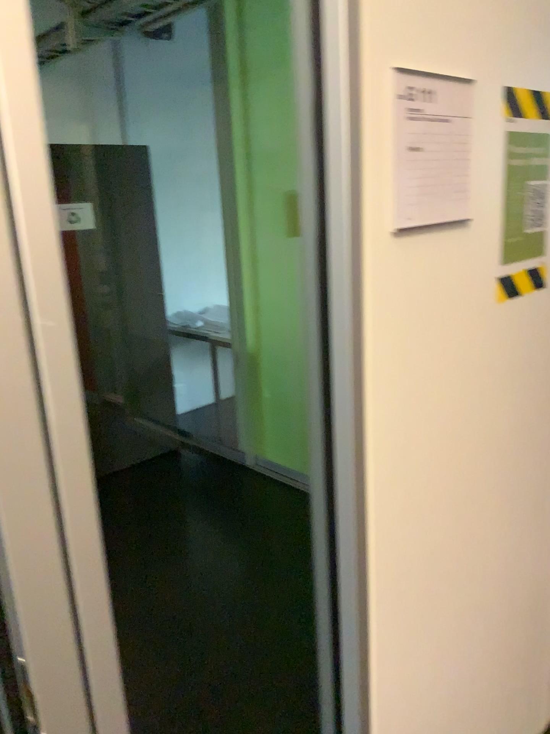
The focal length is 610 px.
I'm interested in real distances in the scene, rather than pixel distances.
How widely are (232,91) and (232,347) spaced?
137 cm

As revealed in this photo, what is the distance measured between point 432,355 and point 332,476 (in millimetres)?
260

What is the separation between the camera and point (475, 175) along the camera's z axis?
1010 mm

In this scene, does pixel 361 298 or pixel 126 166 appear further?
pixel 126 166

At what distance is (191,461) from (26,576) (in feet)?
10.8

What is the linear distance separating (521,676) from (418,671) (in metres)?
0.55

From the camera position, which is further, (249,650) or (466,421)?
(249,650)

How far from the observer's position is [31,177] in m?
0.51

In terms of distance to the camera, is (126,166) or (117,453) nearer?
(126,166)

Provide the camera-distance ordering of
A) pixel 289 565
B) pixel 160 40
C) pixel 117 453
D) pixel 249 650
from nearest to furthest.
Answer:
pixel 249 650 → pixel 289 565 → pixel 117 453 → pixel 160 40

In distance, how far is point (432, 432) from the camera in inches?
41.1

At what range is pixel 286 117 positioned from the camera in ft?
9.69

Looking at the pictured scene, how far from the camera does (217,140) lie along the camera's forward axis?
3.34 m

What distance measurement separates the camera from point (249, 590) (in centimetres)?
252

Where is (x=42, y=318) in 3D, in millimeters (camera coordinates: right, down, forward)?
(-204, -36, 540)

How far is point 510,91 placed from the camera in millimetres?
1053

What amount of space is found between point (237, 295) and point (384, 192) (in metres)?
2.62

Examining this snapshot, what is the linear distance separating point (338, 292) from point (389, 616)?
0.58 m

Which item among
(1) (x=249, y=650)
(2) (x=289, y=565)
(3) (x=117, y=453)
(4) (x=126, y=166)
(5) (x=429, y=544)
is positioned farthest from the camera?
(3) (x=117, y=453)

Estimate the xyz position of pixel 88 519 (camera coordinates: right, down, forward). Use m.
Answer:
(-0.18, 0.15, 0.59)

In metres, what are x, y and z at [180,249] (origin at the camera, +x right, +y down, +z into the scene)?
(-0.68, -0.80, 4.48)

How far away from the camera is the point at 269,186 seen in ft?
10.4

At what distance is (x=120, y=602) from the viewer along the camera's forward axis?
2473 millimetres
